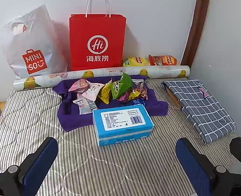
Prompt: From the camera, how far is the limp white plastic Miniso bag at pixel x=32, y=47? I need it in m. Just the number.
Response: 0.445

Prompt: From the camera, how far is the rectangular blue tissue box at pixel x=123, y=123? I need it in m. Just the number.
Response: 0.377

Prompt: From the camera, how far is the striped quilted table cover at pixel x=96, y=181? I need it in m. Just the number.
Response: 0.299

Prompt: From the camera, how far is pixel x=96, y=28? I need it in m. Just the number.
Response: 0.509

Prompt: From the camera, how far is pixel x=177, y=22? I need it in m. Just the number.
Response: 0.697

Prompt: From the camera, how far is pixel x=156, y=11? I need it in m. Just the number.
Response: 0.631

